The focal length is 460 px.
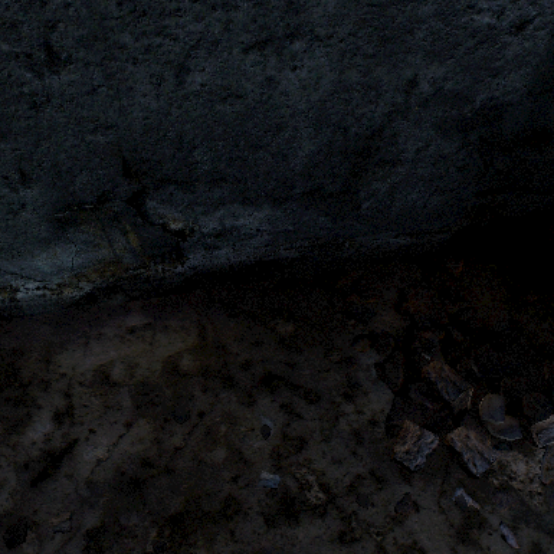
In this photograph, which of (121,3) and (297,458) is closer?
(121,3)

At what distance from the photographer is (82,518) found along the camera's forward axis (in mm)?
3034

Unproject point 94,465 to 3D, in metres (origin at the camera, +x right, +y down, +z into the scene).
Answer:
(-1.36, 1.41, 3.28)

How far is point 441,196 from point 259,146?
178 cm

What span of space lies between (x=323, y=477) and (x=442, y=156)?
2.69m

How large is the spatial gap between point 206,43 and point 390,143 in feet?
5.05

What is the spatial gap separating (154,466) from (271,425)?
3.07 feet

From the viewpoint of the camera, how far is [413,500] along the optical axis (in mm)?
3219

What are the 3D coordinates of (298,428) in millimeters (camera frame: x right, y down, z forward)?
(170, 1215, 3545)

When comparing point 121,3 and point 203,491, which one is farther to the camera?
point 203,491

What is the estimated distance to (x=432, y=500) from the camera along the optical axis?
3225 mm

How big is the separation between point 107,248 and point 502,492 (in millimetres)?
3589

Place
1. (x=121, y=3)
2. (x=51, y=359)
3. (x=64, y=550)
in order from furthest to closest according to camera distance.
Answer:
1. (x=51, y=359)
2. (x=64, y=550)
3. (x=121, y=3)

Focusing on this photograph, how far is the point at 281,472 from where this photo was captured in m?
3.31

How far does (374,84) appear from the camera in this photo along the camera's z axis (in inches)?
127

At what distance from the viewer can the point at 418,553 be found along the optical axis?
9.79 ft

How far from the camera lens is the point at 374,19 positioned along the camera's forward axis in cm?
292

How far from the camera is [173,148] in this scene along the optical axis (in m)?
3.24

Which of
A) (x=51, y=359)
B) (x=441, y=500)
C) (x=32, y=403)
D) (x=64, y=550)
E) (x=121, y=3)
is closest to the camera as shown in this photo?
(x=121, y=3)

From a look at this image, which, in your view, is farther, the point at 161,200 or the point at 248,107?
the point at 161,200

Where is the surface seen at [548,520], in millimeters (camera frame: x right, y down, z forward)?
(1979, 1778, 3168)

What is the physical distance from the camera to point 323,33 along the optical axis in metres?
2.91

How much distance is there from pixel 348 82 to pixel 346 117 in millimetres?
243
